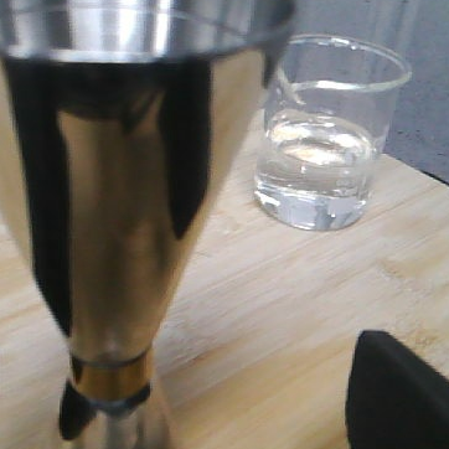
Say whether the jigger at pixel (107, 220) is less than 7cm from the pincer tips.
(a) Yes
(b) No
(a)
